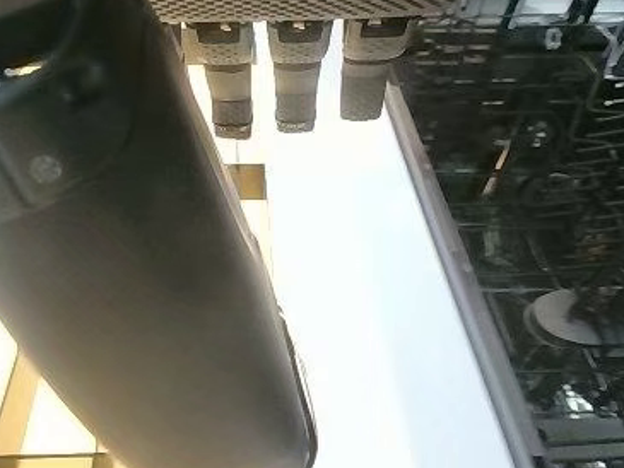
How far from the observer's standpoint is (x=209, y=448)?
0.231 feet

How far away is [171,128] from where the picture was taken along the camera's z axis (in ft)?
0.17

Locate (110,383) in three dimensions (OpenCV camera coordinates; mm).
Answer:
(-24, 18, 60)

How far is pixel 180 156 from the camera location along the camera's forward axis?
0.05m

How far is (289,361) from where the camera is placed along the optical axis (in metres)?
0.07

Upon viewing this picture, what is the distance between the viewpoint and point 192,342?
2.35 inches

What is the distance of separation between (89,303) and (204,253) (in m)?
0.01

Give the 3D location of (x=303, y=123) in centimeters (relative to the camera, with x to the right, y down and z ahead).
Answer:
(-0.3, -3.8, 17.5)

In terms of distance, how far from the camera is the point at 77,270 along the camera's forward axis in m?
0.05

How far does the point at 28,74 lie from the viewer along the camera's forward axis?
0.138ft

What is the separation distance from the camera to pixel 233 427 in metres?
0.07

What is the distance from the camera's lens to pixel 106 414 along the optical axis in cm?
6.3

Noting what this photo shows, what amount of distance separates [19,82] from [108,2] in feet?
0.04

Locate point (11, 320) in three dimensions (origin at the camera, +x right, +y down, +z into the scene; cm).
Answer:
(-3.3, 1.0, 5.4)
